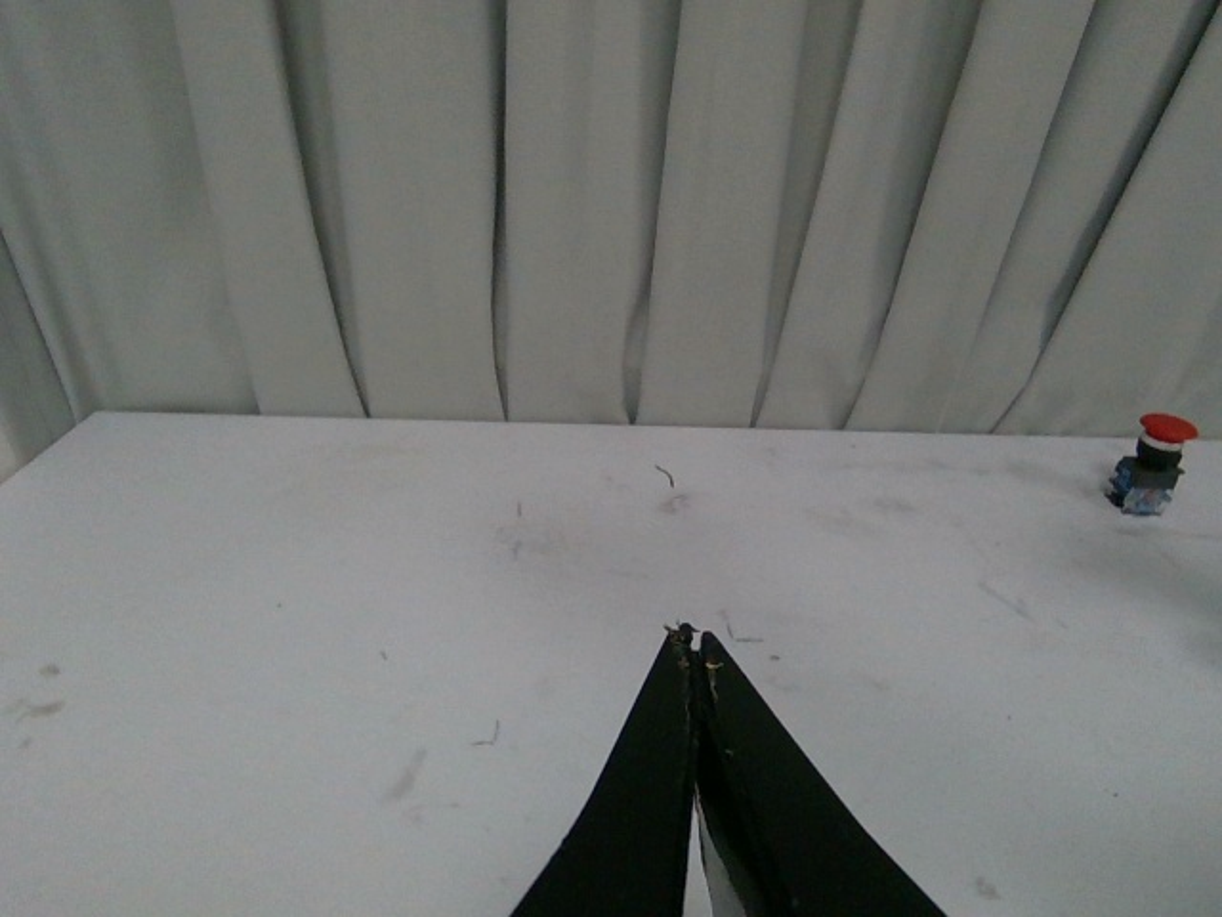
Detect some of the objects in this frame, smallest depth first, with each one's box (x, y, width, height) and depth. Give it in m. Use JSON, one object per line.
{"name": "gray curtain", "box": [0, 0, 1222, 476], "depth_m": 0.577}
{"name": "red emergency stop button", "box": [1140, 413, 59, 32], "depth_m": 0.579}

